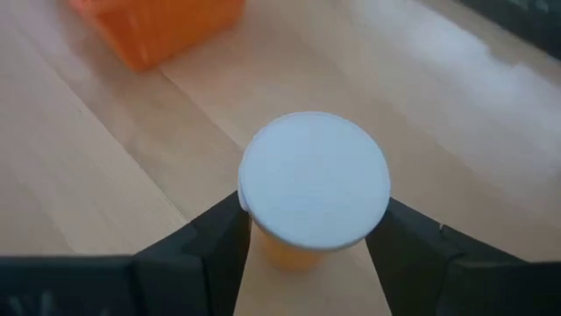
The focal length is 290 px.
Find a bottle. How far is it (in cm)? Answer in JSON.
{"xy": [313, 179], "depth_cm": 8.9}
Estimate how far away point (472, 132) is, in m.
0.19
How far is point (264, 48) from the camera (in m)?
0.20
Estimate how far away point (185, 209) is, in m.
0.15
